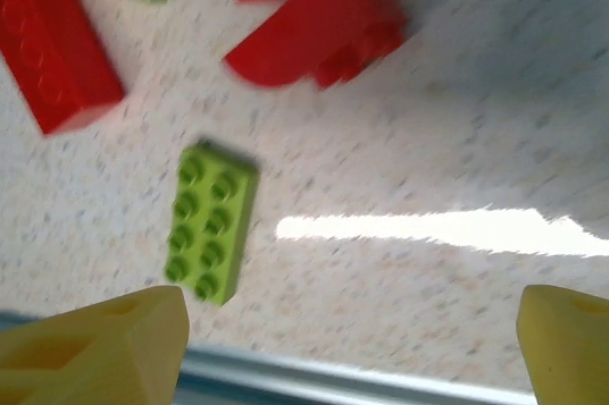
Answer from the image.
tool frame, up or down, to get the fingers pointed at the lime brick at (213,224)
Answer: Move down.
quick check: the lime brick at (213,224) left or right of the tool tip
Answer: Easy: left.
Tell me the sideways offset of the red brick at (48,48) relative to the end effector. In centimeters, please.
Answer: 12.1 cm to the left, approximately.
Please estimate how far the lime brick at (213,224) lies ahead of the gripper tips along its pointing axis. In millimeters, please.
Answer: 76 mm from the fingertips.
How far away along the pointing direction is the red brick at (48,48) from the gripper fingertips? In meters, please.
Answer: Still 0.106 m.
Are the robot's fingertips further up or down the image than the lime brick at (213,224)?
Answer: The robot's fingertips are further down in the image.
